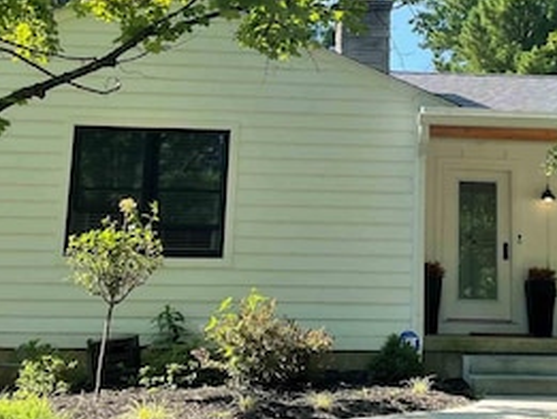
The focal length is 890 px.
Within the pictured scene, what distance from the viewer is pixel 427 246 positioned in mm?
11111

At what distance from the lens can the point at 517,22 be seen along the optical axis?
24.9 metres

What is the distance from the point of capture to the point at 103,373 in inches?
377

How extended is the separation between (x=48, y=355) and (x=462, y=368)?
4.27 metres

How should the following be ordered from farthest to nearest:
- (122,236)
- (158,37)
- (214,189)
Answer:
(214,189) > (122,236) > (158,37)

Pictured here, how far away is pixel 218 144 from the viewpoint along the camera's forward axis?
1035 centimetres

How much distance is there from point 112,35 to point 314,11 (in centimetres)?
500

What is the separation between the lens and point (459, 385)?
30.2 ft

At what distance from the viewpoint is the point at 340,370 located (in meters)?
9.77

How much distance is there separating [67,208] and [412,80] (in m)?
5.16

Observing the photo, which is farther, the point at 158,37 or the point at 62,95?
the point at 62,95

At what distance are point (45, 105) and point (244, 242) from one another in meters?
2.70

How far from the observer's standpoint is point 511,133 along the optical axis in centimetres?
1043

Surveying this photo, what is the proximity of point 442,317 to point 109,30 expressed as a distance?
527cm

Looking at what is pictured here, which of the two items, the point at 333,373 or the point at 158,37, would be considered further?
the point at 333,373

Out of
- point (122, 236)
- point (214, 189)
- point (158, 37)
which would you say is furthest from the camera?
point (214, 189)

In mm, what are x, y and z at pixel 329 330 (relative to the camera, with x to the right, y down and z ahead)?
(581, 1298, 9983)

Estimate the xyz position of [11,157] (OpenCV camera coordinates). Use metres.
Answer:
(-2.90, -0.61, 10.26)

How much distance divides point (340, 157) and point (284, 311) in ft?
5.91

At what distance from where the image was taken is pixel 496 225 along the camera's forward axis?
1120 centimetres

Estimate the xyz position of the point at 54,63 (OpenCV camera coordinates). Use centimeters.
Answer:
(-252, -168, 1037)

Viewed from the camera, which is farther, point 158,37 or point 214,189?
point 214,189

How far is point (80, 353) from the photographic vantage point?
9.99 meters
